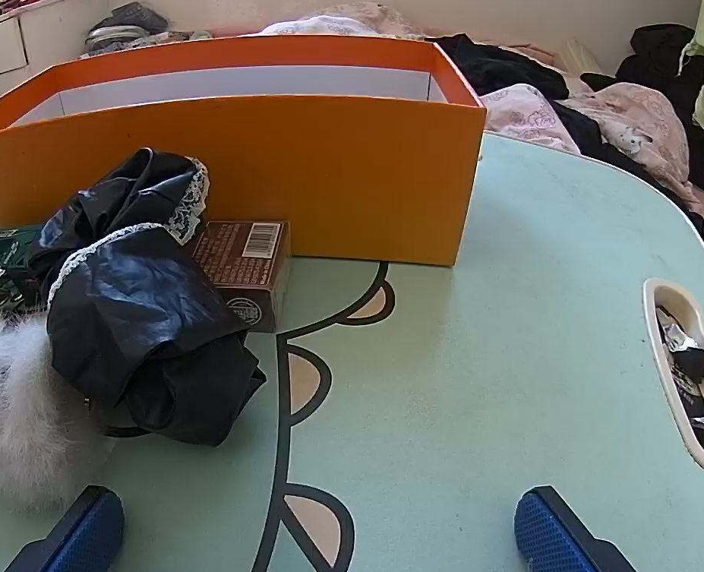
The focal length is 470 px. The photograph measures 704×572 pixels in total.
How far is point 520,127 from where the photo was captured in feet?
1.68

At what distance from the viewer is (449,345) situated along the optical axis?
0.492 ft

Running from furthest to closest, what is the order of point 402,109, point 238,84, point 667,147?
1. point 667,147
2. point 238,84
3. point 402,109

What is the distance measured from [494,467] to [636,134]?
2.187 feet

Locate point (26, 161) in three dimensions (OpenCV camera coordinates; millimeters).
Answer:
(-121, -53, 144)

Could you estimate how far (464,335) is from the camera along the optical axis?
0.504 feet

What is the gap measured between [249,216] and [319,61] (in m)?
0.11

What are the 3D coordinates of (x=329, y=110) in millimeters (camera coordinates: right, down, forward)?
(-6, -54, 137)

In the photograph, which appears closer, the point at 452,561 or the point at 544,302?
the point at 452,561

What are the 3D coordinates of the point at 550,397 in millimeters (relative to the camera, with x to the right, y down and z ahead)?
(63, 33, 135)

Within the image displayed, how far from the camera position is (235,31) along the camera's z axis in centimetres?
123.4

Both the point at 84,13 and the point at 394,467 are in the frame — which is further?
the point at 84,13

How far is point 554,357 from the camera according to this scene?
0.488 ft

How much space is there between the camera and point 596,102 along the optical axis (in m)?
0.75

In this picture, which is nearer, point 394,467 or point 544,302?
point 394,467

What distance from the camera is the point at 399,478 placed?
113 mm

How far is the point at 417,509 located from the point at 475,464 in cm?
2.2

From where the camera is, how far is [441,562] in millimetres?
96

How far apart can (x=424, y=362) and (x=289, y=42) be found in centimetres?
17.8

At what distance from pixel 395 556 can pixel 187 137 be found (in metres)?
0.14

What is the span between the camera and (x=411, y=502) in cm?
10.8

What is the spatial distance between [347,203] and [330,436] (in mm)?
81

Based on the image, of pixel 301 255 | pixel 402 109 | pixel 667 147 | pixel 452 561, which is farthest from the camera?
pixel 667 147
